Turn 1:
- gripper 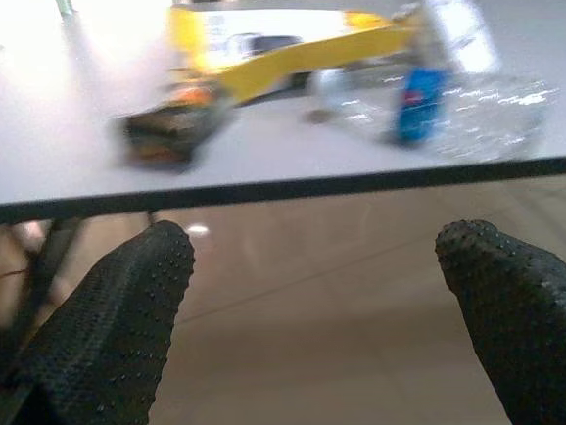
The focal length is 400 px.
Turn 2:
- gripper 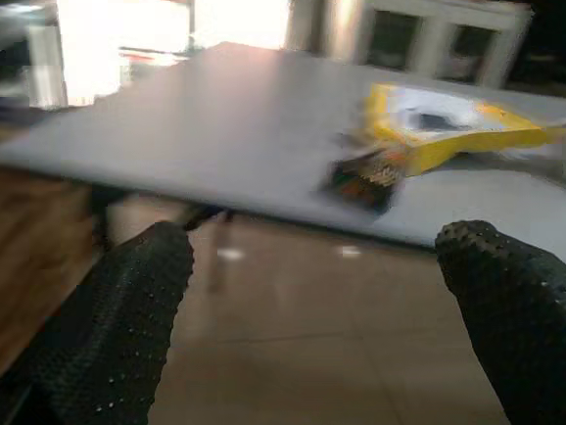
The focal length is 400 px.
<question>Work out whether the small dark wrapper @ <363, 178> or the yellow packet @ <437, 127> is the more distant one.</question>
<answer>The yellow packet</answer>
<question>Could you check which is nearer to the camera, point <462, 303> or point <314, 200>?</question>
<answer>Point <462, 303></answer>
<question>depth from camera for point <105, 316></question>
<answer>About 0.063 m</answer>
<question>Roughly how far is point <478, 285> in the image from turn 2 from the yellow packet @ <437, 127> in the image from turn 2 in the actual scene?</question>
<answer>About 0.373 m</answer>
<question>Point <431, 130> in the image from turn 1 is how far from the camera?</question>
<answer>About 0.272 m</answer>
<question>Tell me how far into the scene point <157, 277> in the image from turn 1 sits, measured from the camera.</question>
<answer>About 0.079 m</answer>
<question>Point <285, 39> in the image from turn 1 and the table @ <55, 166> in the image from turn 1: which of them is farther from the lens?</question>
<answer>Point <285, 39> in the image from turn 1</answer>
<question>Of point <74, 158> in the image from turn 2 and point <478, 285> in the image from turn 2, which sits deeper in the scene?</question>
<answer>Point <74, 158> in the image from turn 2</answer>
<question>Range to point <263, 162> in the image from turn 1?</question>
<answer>About 0.268 m</answer>
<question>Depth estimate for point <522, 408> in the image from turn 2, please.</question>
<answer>About 0.068 m</answer>
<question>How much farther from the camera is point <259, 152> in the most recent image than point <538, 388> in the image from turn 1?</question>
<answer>0.296 m</answer>
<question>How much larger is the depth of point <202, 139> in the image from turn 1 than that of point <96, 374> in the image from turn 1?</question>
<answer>About 0.213 m</answer>
